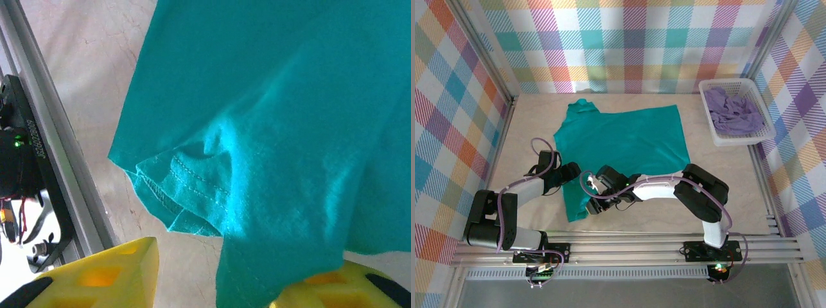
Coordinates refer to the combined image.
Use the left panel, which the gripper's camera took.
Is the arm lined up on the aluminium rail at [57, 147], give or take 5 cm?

No

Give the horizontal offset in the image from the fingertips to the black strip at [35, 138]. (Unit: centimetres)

15.5 cm left

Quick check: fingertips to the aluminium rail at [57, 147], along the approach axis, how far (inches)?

4.9 in

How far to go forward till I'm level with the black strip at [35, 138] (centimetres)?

14.3 cm

